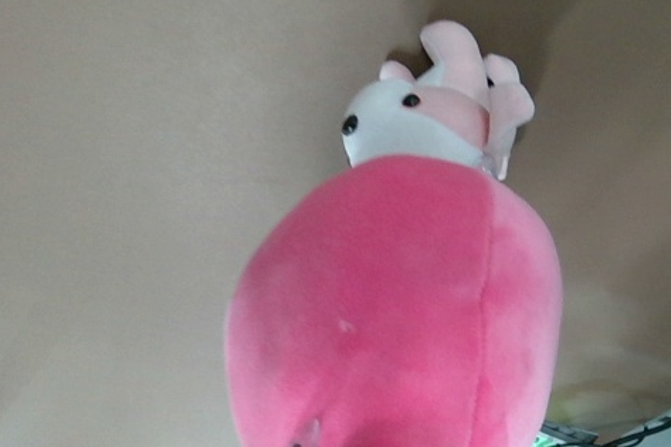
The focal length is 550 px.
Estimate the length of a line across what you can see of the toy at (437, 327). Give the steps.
Real span ≈ 13.9 cm
Opposite edges: (226, 327), (559, 327)
Span in the image = 559 - 226 = 333 px
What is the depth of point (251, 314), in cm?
21.8
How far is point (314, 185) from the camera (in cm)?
56.1
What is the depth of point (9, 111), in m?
0.501
